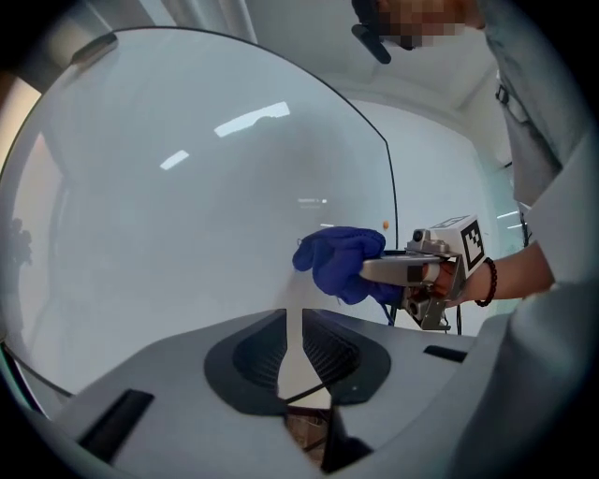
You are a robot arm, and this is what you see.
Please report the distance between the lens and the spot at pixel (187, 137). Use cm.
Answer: 14.6 centimetres.
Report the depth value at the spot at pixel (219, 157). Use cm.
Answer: 17.4 centimetres.
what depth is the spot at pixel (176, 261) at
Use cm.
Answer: 14.2 centimetres.
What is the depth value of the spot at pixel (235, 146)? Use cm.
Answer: 18.6 centimetres.
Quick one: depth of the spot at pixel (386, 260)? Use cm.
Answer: 13.3 centimetres.
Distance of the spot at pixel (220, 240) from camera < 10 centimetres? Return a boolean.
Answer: False
